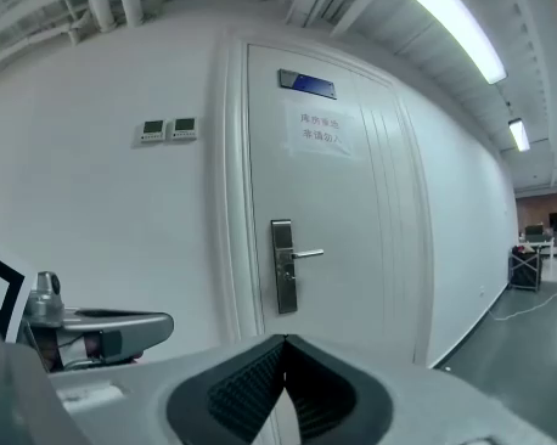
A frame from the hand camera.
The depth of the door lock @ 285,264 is 62 cm.
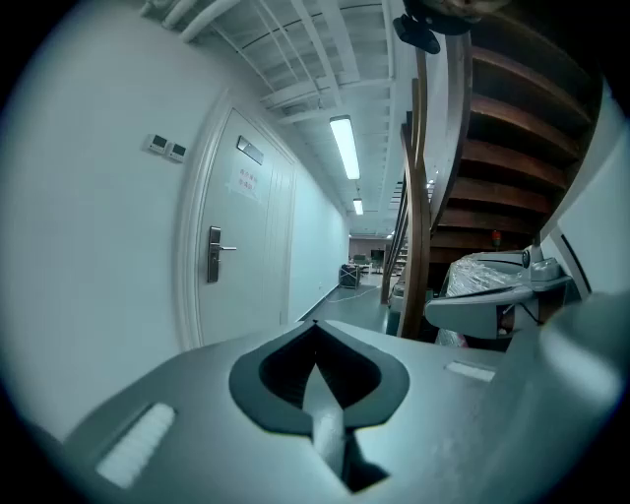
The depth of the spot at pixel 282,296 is 151 cm.
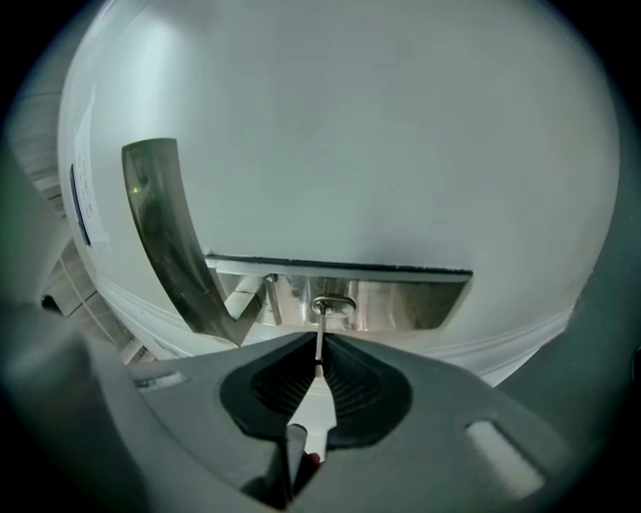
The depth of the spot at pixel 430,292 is 11 cm.
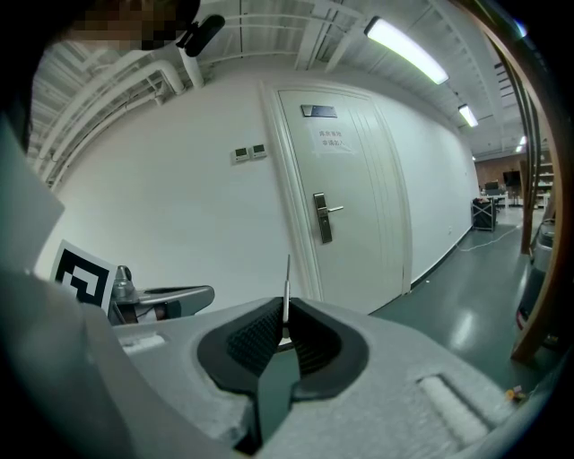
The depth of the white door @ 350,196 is 90 cm.
